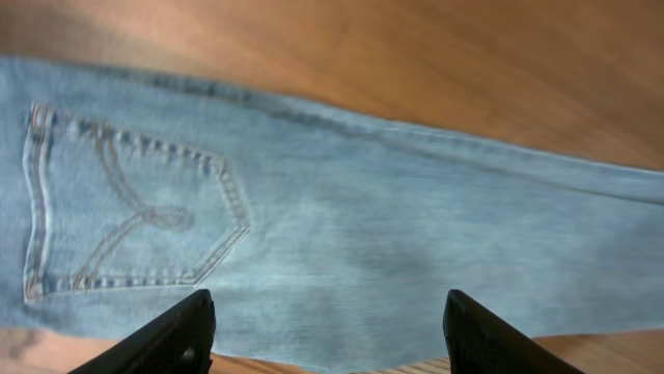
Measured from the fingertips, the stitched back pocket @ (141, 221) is 24.0 cm away.
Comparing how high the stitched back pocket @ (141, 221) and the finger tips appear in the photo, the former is higher.
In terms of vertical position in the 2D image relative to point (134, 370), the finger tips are further up.
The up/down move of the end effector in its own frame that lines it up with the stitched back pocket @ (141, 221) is 7.5 cm down.
